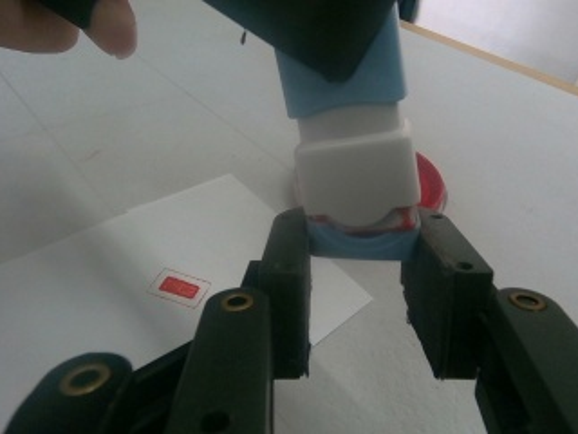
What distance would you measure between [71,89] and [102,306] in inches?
7.32

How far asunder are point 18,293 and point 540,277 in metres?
0.221

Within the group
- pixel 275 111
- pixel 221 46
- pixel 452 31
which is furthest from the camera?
pixel 452 31

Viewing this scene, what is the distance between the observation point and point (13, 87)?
0.271m

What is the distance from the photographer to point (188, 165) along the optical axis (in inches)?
8.76

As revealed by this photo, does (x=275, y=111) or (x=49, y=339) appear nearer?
(x=49, y=339)

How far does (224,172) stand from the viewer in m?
0.219

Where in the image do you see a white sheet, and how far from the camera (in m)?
[120, 272], 0.166 m

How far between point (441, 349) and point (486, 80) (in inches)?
13.92

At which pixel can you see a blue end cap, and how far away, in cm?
[360,243], 8.5 cm

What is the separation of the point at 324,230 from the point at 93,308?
10.9 cm

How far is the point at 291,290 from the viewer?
0.071 metres

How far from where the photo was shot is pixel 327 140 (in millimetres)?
81

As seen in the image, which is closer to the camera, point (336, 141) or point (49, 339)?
point (336, 141)

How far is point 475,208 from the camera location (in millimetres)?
210

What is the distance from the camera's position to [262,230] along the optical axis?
0.616ft

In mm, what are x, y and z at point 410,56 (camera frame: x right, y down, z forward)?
(121, -159, 379)

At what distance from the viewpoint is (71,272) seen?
165mm

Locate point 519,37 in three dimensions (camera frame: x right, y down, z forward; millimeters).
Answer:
(856, -670, 1381)
